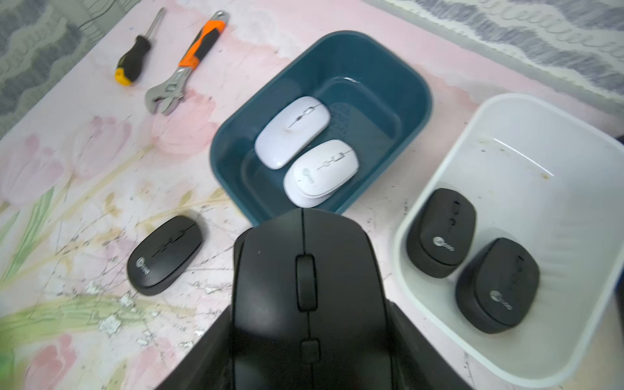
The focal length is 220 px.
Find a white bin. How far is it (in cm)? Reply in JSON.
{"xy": [536, 168], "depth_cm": 27.5}
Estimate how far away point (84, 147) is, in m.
0.337
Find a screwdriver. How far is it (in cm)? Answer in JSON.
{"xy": [131, 61], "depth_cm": 34.5}
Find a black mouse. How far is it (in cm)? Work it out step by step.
Location: (163, 255)
Opposite edges: (146, 236), (182, 272)
Apparent size = sqrt((182 - 146)**2 + (272 - 236)**2) = 51 px
Real size ~ 6.0 cm
Distance from the camera = focal length * real size / apparent size = 220 * 6.0 / 51 = 25.9 cm
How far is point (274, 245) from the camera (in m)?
0.078
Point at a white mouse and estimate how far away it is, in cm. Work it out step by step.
Location: (302, 119)
Opposite edges: (259, 159), (320, 102)
Apparent size = sqrt((320 - 259)**2 + (159 - 102)**2) = 83 px
Real size ~ 11.1 cm
Distance from the camera = focal length * real size / apparent size = 220 * 11.1 / 83 = 29.4 cm
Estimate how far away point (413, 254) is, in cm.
23.9
